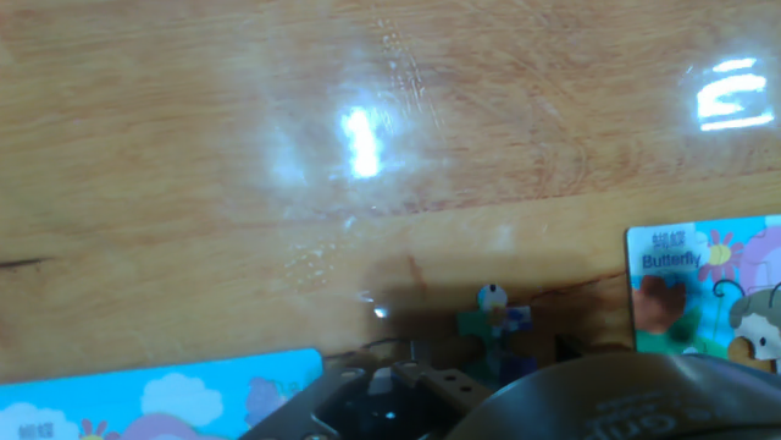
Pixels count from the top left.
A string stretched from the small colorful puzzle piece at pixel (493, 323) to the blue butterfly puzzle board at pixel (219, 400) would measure 0.117m.
